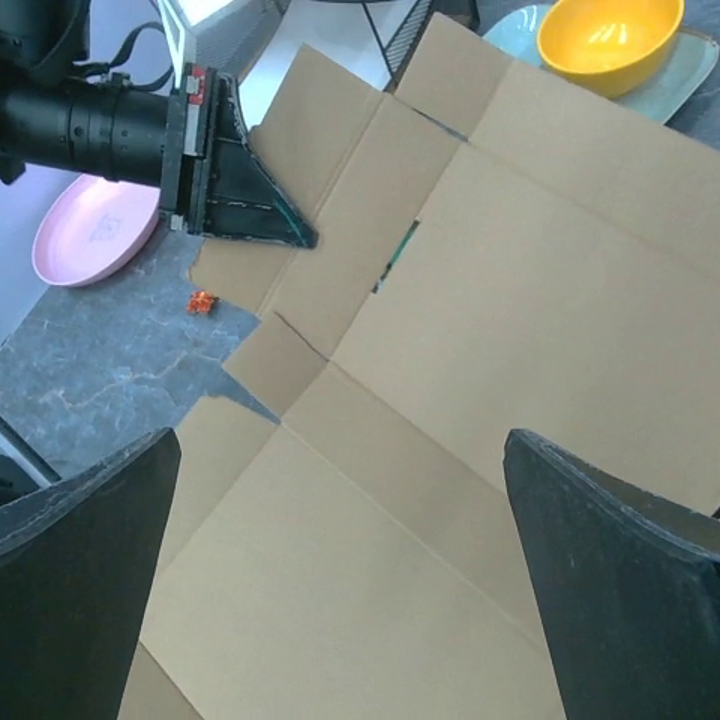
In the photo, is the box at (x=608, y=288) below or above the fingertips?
above
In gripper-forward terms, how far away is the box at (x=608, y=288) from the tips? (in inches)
around 7.0 inches
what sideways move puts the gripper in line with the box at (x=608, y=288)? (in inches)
right by 6.3 inches
